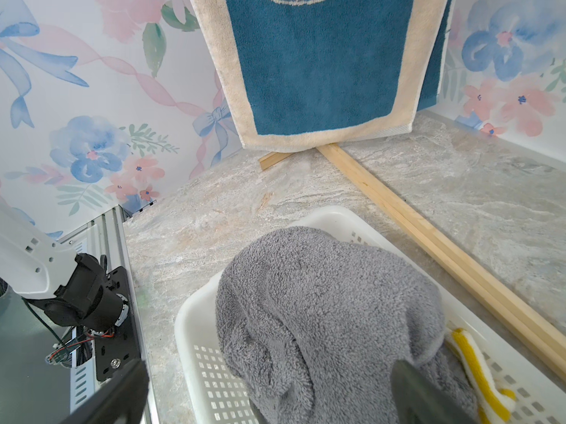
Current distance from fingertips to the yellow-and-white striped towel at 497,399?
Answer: 21.2cm
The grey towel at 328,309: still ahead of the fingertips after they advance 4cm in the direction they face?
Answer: yep
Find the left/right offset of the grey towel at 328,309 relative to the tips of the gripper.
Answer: right by 4.2cm
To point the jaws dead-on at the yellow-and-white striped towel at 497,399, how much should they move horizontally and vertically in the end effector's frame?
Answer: right by 17.2cm, down by 10.9cm
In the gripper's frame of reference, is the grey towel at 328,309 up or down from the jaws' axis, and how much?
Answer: down by 5.5cm
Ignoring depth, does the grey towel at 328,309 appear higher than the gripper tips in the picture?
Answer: yep
